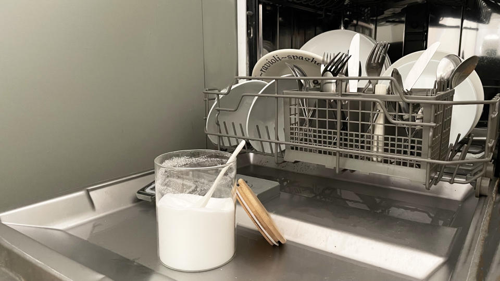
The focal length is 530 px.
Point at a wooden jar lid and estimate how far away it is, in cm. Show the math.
Position in the image: (258, 214)
Opposite edges: (238, 180), (278, 244)
Size in pixels = √((278 - 238)² + (244 - 180)²) = 75 px
Physical size ≈ 9.9 cm
Distance from the camera = focal length · physical size / size in pixels = 530 · 9.9 / 75 = 70.0 cm
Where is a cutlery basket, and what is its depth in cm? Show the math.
Position in the image: (363, 135)
Opposite edges: (285, 125), (449, 138)
Size in pixels = √((449 - 285)² + (138 - 125)²) = 165 px
Physical size ≈ 23.9 cm
Distance from the camera = focal length · physical size / size in pixels = 530 · 23.9 / 165 = 76.8 cm
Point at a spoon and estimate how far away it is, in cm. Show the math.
Position in the image: (217, 179)
Opposite edges: (198, 207), (244, 140)
Size in pixels = √((244 - 198)² + (207 - 140)²) = 81 px
Physical size ≈ 9.8 cm
Distance from the camera = focal length · physical size / size in pixels = 530 · 9.8 / 81 = 64.1 cm
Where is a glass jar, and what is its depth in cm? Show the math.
Position in the image: (185, 214)
Opposite edges: (193, 150), (196, 270)
Size in pixels = √((196 - 193)² + (270 - 150)²) = 120 px
Physical size ≈ 15.0 cm
Distance from the camera = focal length · physical size / size in pixels = 530 · 15.0 / 120 = 66.2 cm
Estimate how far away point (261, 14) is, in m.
1.124
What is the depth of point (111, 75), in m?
0.991
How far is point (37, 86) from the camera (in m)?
0.887
